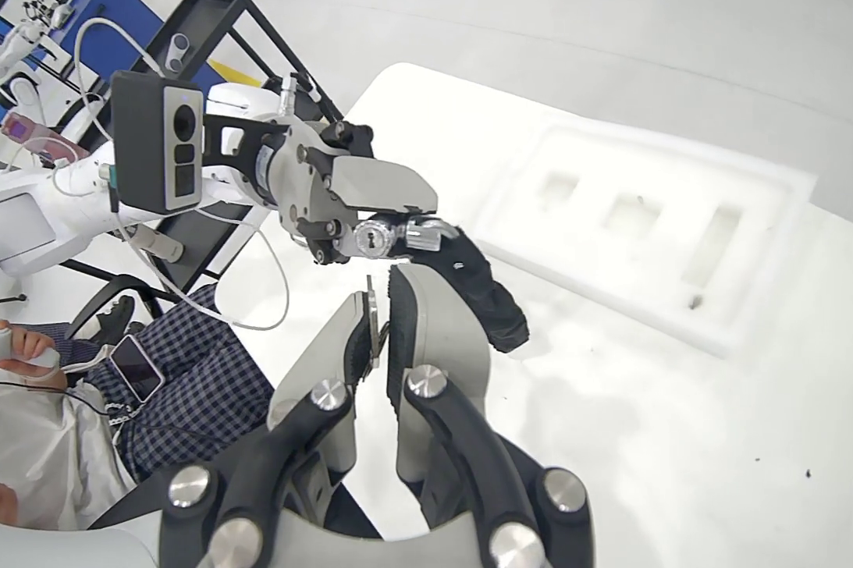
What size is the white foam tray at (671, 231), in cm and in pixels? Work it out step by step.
True size ≈ 31.3 cm
Opposite edges: (520, 157), (777, 271)
Size in the image = √((777 - 520)² + (271 - 157)²) = 281 px
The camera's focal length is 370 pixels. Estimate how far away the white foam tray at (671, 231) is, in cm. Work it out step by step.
Distance = focal length · true size / size in the image = 370 · 31.3 / 281 = 41.2 cm
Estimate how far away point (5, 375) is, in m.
0.699
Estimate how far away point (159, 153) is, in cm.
18.8
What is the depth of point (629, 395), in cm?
39.2
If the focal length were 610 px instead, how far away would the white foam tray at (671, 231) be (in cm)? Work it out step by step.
Distance = focal length · true size / size in the image = 610 · 31.3 / 281 = 67.9 cm
